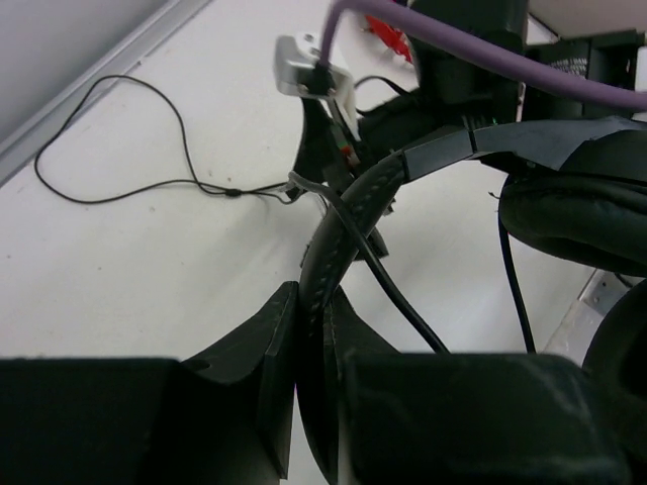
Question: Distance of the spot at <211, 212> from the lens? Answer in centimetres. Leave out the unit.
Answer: 53.1

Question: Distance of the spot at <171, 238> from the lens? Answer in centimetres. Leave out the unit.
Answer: 51.8

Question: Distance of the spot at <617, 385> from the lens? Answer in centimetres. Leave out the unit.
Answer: 14.3

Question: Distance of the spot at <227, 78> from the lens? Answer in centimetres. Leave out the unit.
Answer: 56.9

